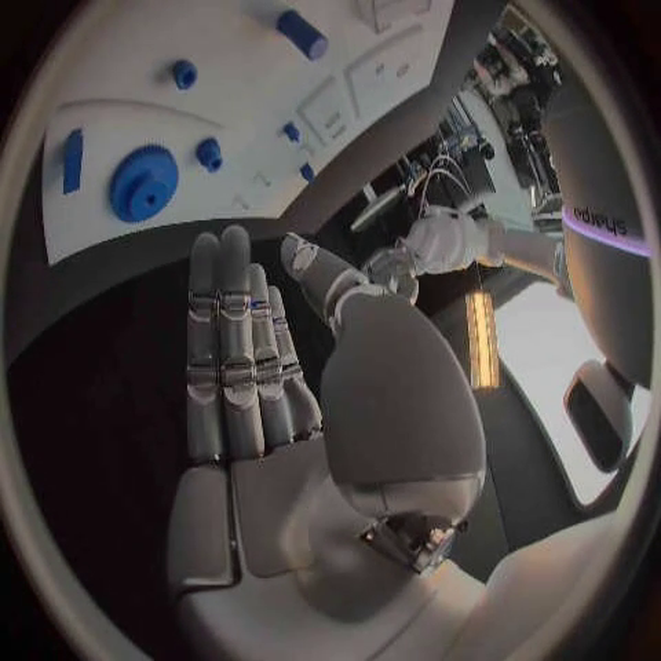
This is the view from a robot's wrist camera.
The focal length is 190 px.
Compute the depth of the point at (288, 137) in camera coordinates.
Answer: about 16.4cm
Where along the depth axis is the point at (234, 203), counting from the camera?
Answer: about 21.8cm
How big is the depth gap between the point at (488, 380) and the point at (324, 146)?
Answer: about 33.3cm
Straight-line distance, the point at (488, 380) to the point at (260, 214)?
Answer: about 89.8cm
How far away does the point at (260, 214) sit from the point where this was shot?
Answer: about 30.6cm
